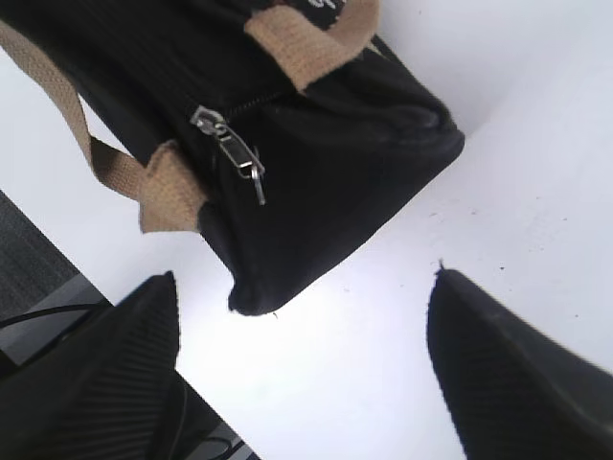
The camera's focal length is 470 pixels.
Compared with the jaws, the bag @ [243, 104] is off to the left.
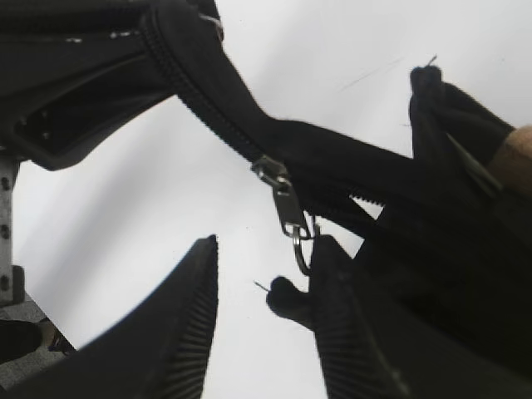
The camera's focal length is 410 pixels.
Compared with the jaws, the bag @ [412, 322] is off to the right.
